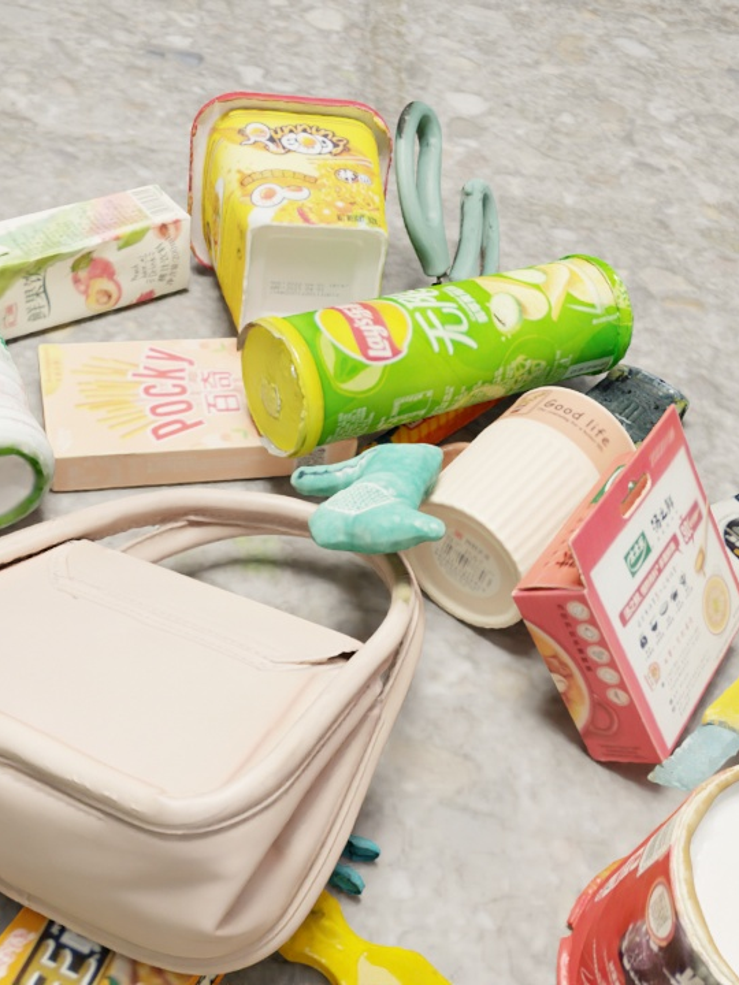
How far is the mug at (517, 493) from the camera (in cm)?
64.6
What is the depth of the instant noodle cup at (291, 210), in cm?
71.1
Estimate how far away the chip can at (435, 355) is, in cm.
67.6
